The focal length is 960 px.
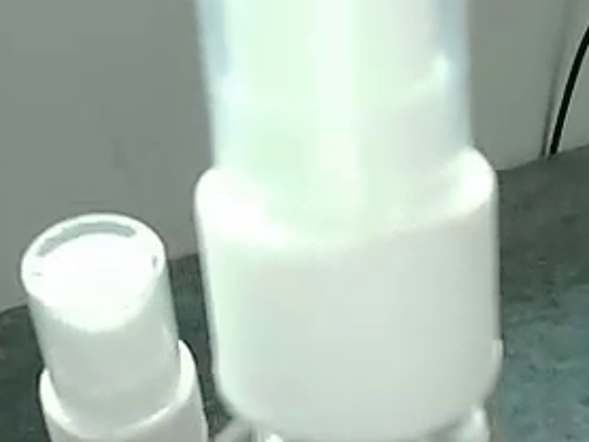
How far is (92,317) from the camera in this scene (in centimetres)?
12.7

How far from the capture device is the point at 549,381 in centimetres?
32.2

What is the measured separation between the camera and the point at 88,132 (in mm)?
368

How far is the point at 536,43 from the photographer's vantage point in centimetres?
43.5

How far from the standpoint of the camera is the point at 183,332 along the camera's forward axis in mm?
363

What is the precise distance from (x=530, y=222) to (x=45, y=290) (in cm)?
31.9

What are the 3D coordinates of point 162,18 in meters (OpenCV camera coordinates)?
(-0.047, -0.073, 0.360)

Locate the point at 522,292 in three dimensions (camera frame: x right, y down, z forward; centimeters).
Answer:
(8.9, 2.8, 37.0)

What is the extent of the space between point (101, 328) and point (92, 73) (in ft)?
0.803

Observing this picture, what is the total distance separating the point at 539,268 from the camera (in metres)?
0.383

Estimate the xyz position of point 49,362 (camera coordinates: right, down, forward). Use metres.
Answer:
(-0.034, 0.020, 0.136)

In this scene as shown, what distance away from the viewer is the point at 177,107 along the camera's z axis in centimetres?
37.7

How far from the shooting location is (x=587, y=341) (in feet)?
1.114

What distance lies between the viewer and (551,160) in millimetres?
463
